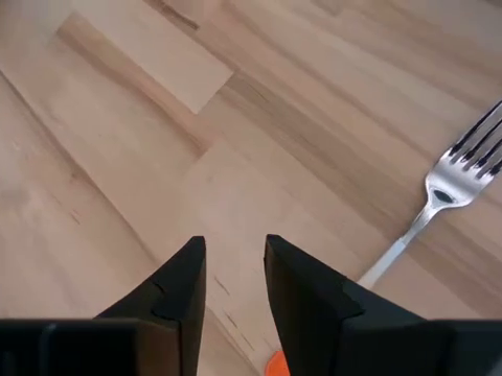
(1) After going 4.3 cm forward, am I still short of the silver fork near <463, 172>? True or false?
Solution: True
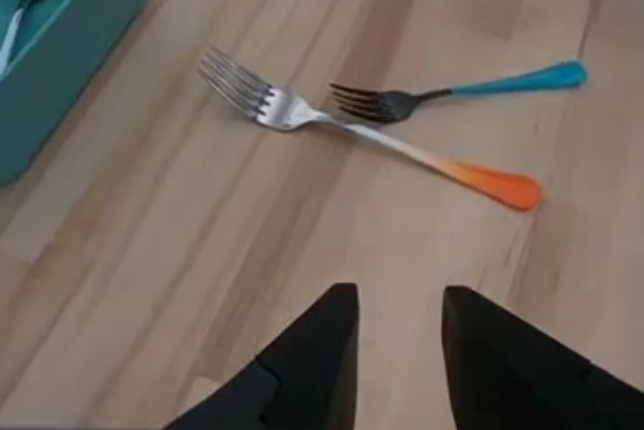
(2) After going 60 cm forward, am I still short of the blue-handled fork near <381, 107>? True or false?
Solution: False
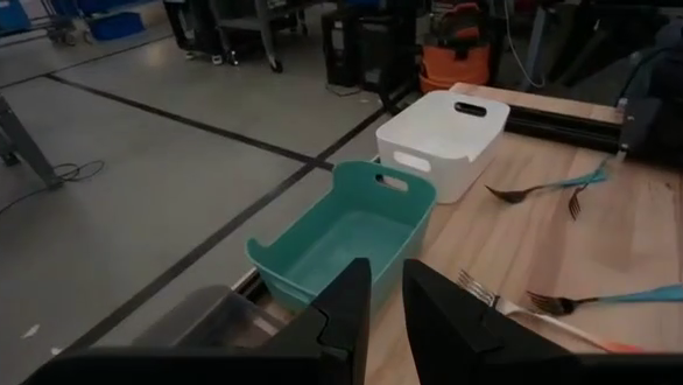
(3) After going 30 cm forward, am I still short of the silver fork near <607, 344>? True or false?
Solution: False
